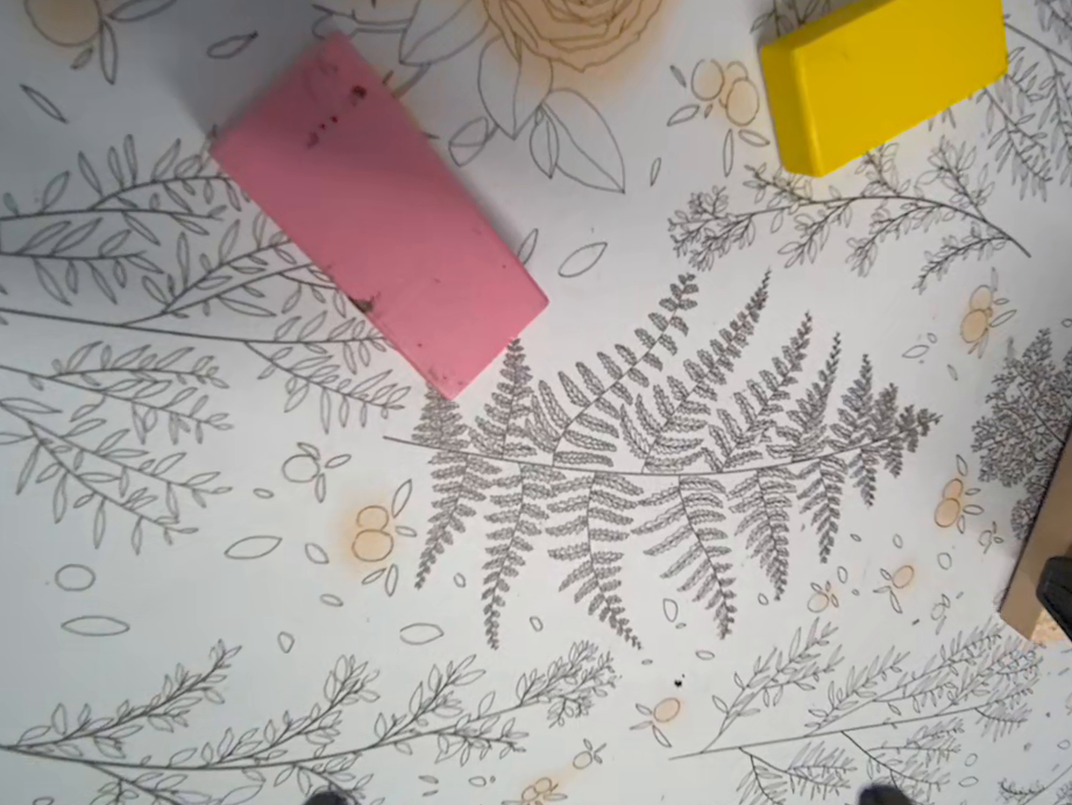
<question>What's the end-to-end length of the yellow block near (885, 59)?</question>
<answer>2.4 inches</answer>
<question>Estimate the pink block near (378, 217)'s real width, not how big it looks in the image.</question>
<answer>1.1 inches</answer>
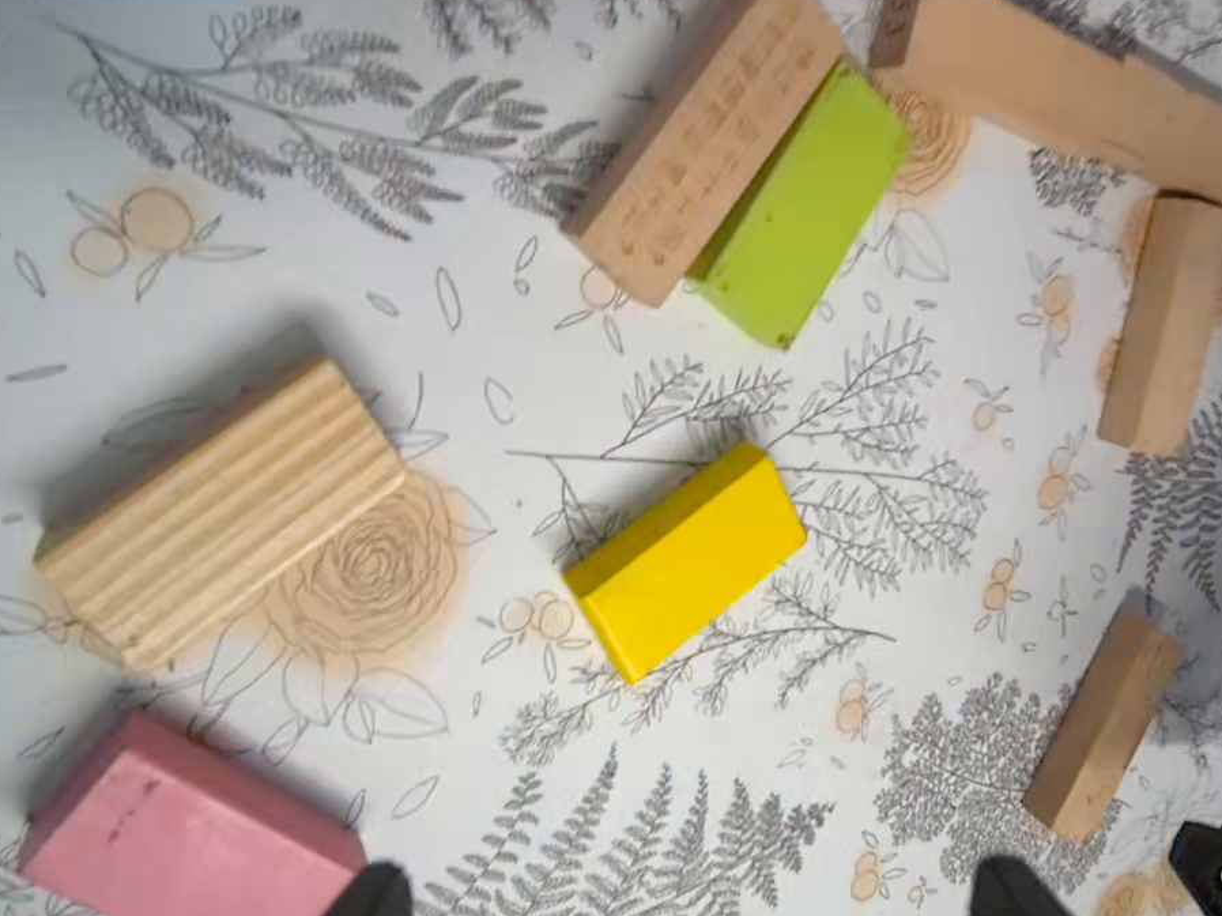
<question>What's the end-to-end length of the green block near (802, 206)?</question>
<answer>2.5 inches</answer>
